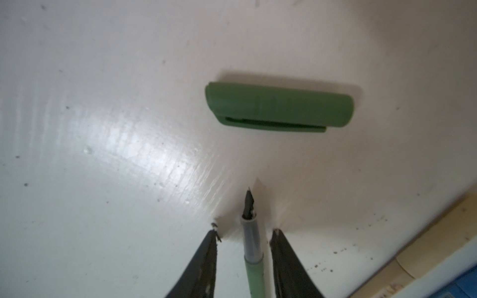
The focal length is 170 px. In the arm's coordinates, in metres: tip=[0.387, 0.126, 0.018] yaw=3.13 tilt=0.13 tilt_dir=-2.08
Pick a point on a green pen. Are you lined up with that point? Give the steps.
Green pen: at (254, 260)
Spot straight below the gripper: (242, 236)
Error right in the image ≈ 0.007 m
Error up in the image ≈ -0.017 m
Image right, in the arm's axes = (cos(yaw), sin(yaw)) = (cos(3.13), sin(3.13)) = (-1.000, 0.012)
Image up, in the arm's axes = (-sin(yaw), cos(yaw)) = (-0.012, -1.000)
Move = error right × image right + error up × image up = 0.007 × (-1.000, 0.012) + (-0.017) × (-0.012, -1.000) = (-0.007, 0.017) m
New position = tip + move = (0.387, 0.126) + (-0.007, 0.017) = (0.380, 0.143) m
Distance to move = √((-0.007)² + 0.017²) = 0.018 m
Lined up (within 0.02 m)? 0.018 < 0.02, so yes
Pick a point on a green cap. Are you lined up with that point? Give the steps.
Green cap: at (280, 108)
Spot straight below the gripper: (242, 236)
Error right in the image ≈ 0.015 m
Error up in the image ≈ 0.069 m
Image right, in the arm's axes = (cos(yaw), sin(yaw)) = (cos(3.13), sin(3.13)) = (-1.000, 0.012)
Image up, in the arm's axes = (-sin(yaw), cos(yaw)) = (-0.012, -1.000)
Move = error right × image right + error up × image up = 0.015 × (-1.000, 0.012) + 0.069 × (-0.012, -1.000) = (-0.016, -0.069) m
New position = tip + move = (0.387, 0.126) + (-0.016, -0.069) = (0.371, 0.057) m
Distance to move = √((-0.016)² + (-0.069)²) = 0.071 m
Lined up (within 0.02 m)? 0.071 ≥ 0.02, so no
